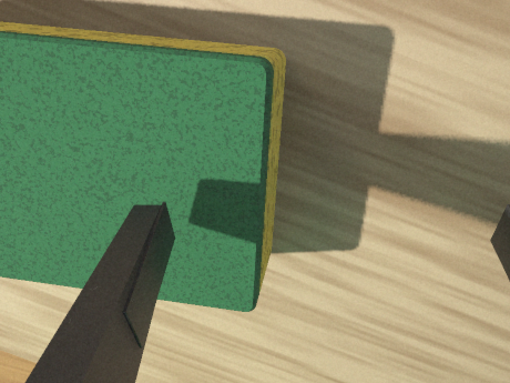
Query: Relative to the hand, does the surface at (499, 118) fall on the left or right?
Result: Right.
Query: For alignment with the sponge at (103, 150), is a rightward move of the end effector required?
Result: No.
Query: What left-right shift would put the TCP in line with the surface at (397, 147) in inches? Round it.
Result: 1 in right.
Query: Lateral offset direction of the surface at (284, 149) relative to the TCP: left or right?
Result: Left.
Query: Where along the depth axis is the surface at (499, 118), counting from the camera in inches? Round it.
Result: 5 in.
